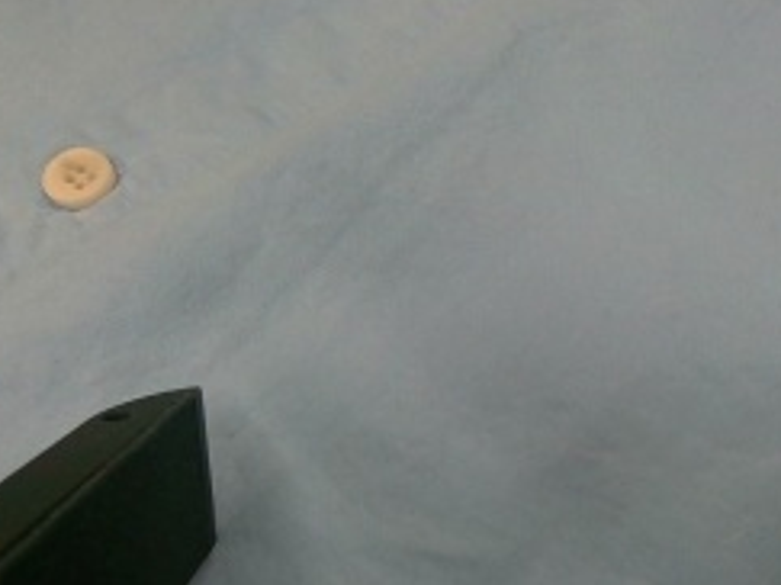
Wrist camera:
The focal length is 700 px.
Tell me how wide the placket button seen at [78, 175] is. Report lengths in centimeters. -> About 1.3 centimeters, judging by the image.
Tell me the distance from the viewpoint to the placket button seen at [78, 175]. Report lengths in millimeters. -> That's 120 millimeters.
